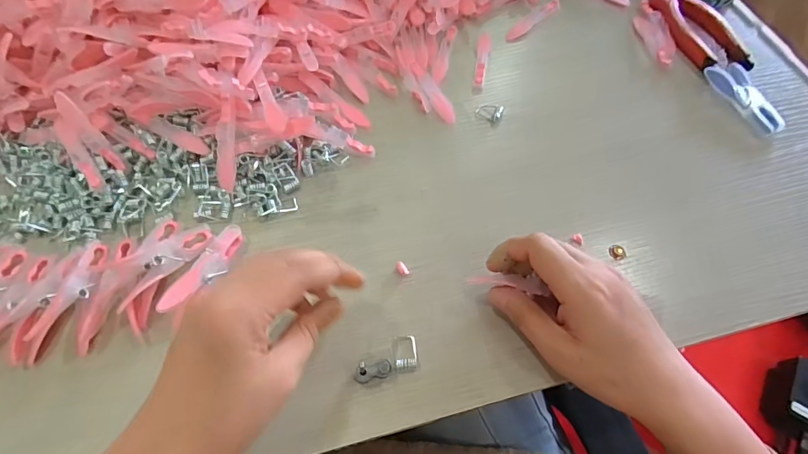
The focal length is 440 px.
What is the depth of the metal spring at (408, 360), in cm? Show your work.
Edge pixels: (407, 335), (407, 371)
Actual size ≈ 2.4 cm
Size in the image = 371 - 335 = 36 px
Distance = focal length · actual size / size in the image = 440 · 2.4 / 36 = 29.3 cm
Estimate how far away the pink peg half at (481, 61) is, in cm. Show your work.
Edge pixels: (485, 33), (479, 90)
Actual size ≈ 5.6 cm
Size in the image = √((485 - 479)² + (90 - 33)²) = 57 px
Distance = focal length · actual size / size in the image = 440 · 5.6 / 57 = 43.2 cm
